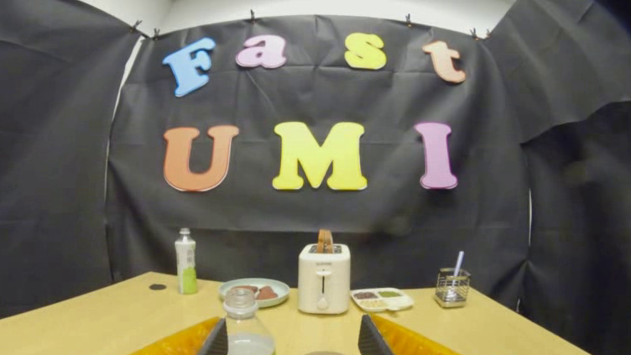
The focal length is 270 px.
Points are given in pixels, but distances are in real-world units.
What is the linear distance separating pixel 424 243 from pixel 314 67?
880mm

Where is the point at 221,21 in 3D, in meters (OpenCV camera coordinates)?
(-0.437, -0.924, 1.072)

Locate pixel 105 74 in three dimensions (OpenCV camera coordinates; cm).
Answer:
(-88.2, -56.8, 81.5)

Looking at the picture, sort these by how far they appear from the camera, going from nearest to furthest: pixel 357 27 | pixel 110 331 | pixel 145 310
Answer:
1. pixel 110 331
2. pixel 145 310
3. pixel 357 27

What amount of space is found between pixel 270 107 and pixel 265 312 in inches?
32.01

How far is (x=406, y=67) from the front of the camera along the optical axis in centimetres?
101.5

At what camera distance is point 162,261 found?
2.787ft

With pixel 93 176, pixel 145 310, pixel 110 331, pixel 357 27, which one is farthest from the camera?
pixel 357 27

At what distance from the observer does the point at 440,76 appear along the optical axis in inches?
39.28

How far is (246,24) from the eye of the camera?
108.3cm

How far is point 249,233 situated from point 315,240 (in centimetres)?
22.6

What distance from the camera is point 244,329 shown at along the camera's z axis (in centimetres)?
17.4

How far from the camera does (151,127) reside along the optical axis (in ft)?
3.10

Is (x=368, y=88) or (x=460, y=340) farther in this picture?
(x=368, y=88)

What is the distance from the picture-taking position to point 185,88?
99.4 cm

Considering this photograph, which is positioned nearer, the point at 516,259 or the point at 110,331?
the point at 110,331

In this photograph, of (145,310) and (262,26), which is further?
(262,26)

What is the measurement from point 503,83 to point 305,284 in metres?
1.29

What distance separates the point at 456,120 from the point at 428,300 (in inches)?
30.55

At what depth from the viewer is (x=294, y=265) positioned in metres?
0.86

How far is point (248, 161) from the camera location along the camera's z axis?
959mm

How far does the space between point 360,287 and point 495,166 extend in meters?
0.77

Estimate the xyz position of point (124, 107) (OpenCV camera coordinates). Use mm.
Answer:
(-801, -386, 911)
